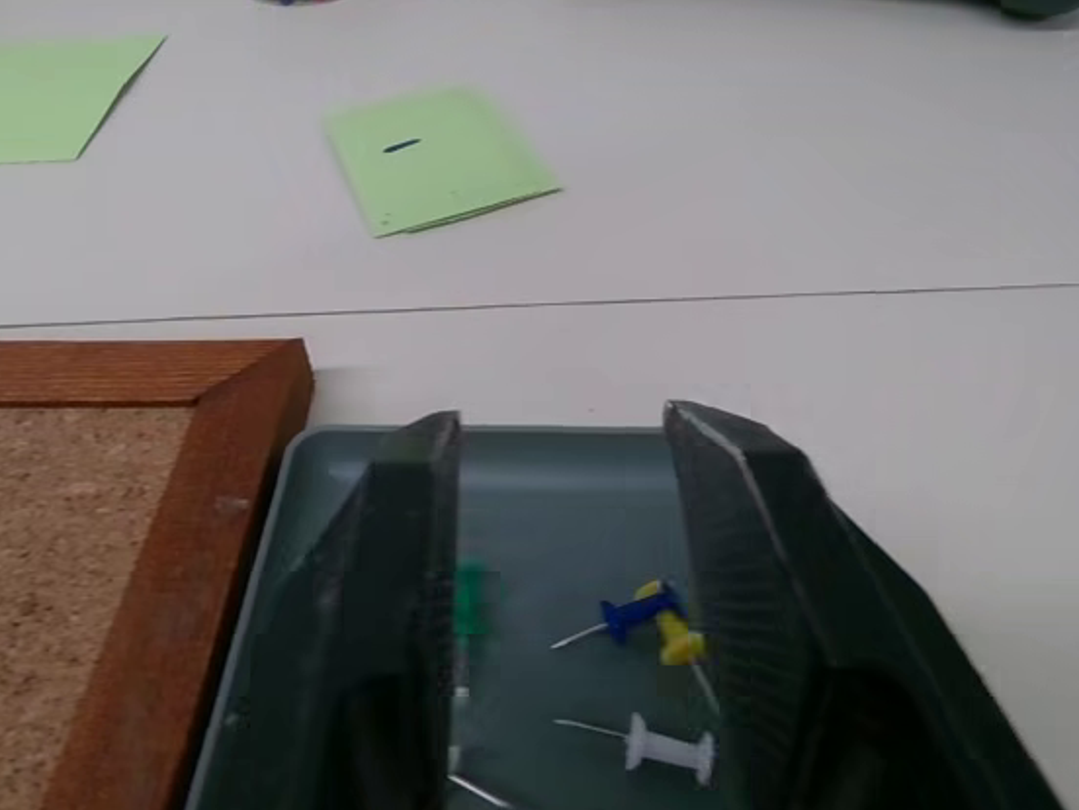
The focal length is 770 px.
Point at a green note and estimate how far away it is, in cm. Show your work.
Pixel: (432, 157)
Endpoints: (348, 179), (519, 134)
Span in pixels = √((519 − 348)² + (179 − 134)²) = 177 px
Real span ≈ 6.2 cm
Distance = focal length × real span / span in pixels = 770 × 6.2 / 177 = 27.0 cm
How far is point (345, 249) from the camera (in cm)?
22.8
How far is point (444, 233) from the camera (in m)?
0.23
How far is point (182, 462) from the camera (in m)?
0.15
